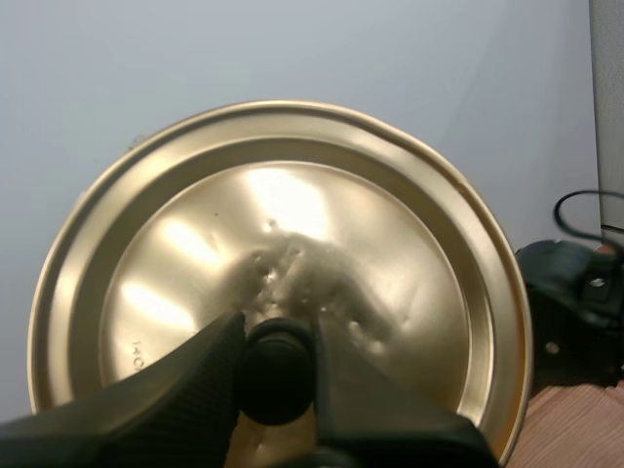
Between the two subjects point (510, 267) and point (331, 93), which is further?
point (331, 93)

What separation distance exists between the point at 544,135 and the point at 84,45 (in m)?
0.638

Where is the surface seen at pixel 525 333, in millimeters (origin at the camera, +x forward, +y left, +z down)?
(137, -75, 37)

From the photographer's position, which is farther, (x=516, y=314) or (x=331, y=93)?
(x=331, y=93)

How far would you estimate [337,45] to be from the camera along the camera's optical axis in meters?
0.420

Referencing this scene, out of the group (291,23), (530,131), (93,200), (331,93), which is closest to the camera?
(93,200)

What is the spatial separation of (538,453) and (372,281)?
0.535 meters

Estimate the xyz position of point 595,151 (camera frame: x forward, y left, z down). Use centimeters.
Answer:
(68.6, -50.5, -14.9)

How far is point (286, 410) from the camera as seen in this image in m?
0.109

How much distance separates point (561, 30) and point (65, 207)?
69.4 cm

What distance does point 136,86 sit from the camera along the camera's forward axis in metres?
0.344

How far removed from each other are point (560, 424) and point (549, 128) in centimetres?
45.0

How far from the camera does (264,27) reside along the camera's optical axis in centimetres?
38.0

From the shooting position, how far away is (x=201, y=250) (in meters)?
0.143

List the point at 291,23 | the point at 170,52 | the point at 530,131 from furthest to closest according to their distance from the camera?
the point at 530,131
the point at 291,23
the point at 170,52

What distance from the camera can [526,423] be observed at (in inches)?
21.28

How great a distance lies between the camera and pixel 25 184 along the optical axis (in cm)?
32.9

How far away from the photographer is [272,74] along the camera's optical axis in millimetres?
397

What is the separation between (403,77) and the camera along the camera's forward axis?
46.8 centimetres

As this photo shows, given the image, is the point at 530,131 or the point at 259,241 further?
the point at 530,131

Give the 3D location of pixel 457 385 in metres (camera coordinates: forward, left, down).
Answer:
(0.142, -0.052, 0.058)

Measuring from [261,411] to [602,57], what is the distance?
766mm

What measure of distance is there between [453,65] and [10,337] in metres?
0.588
